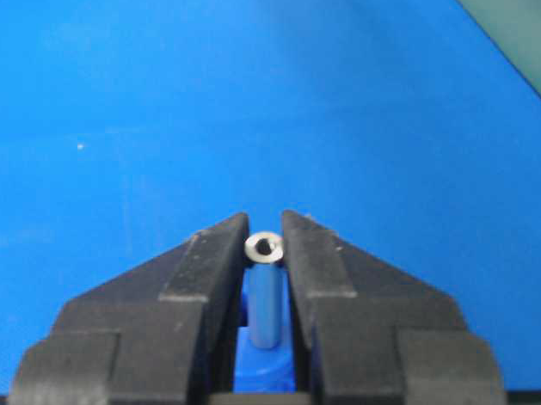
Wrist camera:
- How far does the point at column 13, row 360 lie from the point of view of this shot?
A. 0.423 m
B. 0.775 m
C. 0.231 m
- C
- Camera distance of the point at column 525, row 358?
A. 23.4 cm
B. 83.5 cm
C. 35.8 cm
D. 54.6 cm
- A
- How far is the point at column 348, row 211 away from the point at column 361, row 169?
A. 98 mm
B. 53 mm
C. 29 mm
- C
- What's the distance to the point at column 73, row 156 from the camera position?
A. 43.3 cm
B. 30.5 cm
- B
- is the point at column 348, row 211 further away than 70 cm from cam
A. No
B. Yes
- A
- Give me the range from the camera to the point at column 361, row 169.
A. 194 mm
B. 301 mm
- B
